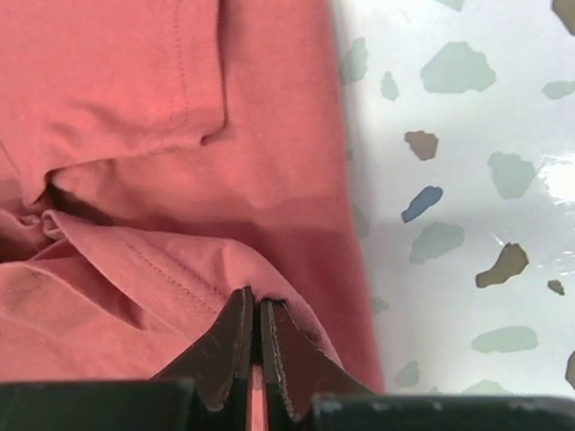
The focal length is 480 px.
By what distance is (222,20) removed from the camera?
155 mm

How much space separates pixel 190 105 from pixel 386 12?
69mm

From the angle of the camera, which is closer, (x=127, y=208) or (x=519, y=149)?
(x=519, y=149)

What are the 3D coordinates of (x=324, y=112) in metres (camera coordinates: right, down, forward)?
(0.012, -0.032, 0.155)

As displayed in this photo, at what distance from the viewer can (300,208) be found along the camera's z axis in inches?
6.57

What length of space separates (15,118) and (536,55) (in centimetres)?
19.0

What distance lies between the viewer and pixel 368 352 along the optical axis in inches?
7.11

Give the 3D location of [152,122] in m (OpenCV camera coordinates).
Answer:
(-0.048, -0.033, 0.170)

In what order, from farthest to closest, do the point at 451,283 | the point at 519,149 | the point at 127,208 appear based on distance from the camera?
the point at 127,208 → the point at 451,283 → the point at 519,149

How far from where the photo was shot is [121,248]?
0.165m

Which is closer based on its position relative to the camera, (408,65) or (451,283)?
(408,65)

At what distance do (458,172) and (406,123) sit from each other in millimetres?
23

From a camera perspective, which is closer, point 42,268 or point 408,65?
point 408,65

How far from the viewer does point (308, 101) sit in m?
0.155

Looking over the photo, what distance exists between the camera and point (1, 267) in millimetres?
173

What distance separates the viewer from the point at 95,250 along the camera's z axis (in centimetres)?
16.8

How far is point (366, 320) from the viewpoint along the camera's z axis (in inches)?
6.95

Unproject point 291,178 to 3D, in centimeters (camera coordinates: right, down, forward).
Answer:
(0.1, -1.2, 16.5)

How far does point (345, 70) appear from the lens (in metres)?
0.154

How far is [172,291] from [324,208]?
60 mm

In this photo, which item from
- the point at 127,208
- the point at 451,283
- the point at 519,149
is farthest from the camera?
the point at 127,208

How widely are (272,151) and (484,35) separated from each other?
0.071 meters

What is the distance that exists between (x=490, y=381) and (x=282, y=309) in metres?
0.101
